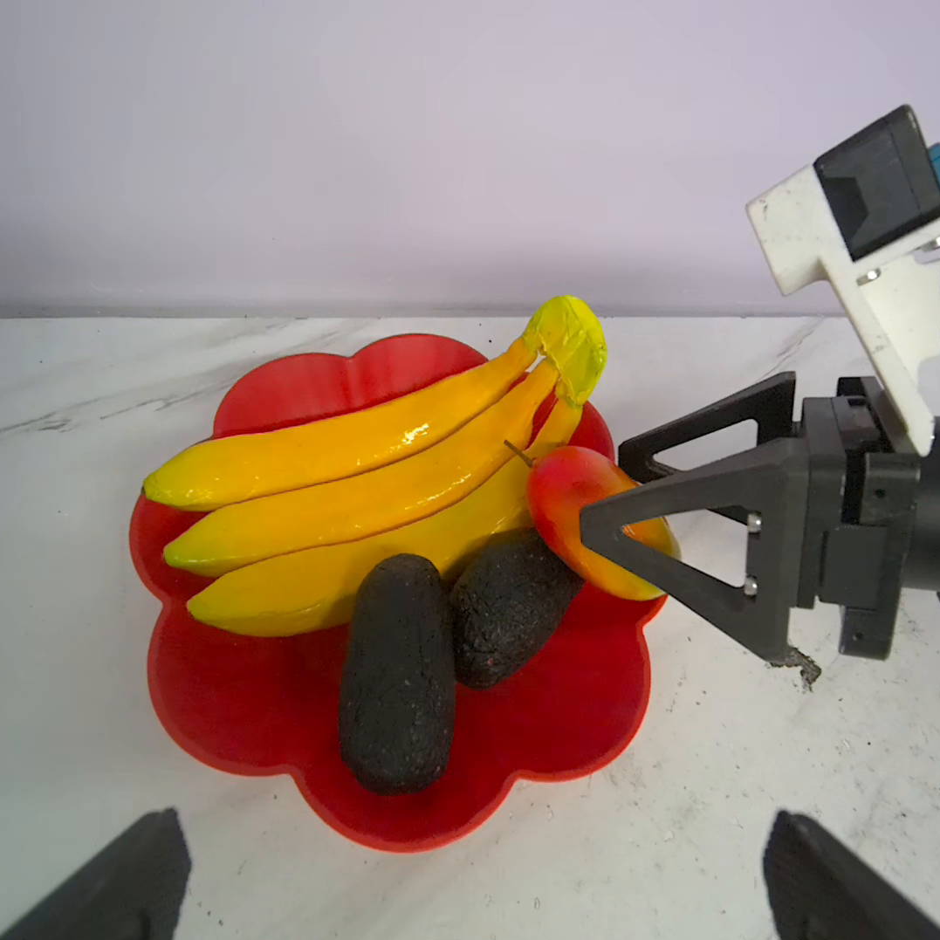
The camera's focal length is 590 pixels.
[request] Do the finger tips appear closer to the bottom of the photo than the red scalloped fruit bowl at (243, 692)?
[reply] yep
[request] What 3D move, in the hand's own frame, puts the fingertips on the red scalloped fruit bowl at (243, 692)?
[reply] left: 0.100 metres; down: 0.090 metres; forward: 0.136 metres
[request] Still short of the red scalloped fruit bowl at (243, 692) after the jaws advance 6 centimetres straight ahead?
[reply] yep
